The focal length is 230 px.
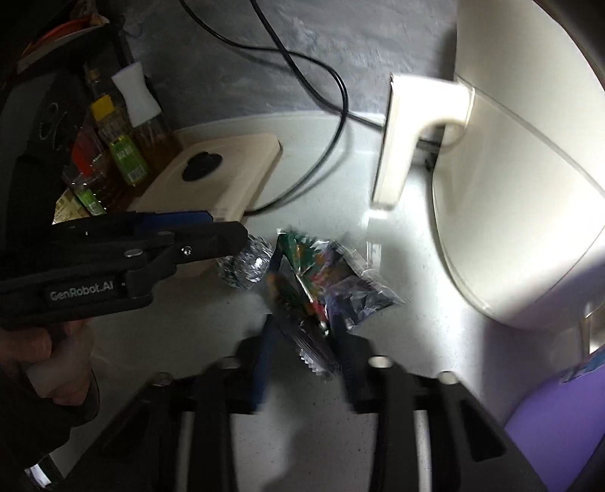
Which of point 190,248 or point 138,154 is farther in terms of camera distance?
point 138,154

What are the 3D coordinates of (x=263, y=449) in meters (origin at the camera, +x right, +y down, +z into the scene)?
(-0.026, 0.123, 0.112)

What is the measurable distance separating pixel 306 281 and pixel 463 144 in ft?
0.456

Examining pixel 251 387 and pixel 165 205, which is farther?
pixel 165 205

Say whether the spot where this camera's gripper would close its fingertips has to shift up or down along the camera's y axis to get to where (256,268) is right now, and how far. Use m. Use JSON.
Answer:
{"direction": "up", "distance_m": 0.030}

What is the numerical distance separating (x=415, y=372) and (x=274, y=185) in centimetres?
22.8

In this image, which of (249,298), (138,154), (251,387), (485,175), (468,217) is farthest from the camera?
(138,154)

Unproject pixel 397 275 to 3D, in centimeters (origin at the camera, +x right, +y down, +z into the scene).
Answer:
(7.5, 1.3, 17.3)

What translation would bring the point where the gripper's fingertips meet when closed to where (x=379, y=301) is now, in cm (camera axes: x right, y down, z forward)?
(4.4, -1.1, 0.3)

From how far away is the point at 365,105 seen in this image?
0.239 meters

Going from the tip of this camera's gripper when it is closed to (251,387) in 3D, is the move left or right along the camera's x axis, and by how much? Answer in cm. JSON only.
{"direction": "left", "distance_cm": 1.7}

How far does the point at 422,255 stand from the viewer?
0.592 feet

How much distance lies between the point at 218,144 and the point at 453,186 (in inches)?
11.84

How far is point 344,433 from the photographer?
11.4 cm

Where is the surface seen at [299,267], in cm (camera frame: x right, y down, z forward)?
(-0.2, 0.4, 12.3)

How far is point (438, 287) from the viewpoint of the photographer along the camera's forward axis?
161 mm

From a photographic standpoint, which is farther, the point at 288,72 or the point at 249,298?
the point at 288,72

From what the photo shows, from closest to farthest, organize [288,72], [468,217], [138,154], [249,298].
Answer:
[468,217], [249,298], [288,72], [138,154]

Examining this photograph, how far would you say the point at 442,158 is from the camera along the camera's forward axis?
0.545 ft

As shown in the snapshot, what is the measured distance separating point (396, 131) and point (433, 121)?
0.027 metres

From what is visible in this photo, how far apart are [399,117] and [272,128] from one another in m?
0.217

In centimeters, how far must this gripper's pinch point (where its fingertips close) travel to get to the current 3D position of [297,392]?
5.1

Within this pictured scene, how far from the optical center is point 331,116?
25.7 centimetres

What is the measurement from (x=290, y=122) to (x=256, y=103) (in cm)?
5.9

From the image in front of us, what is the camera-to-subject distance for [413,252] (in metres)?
0.184

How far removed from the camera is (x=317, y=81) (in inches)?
8.90

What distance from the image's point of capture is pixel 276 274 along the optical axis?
0.131 metres
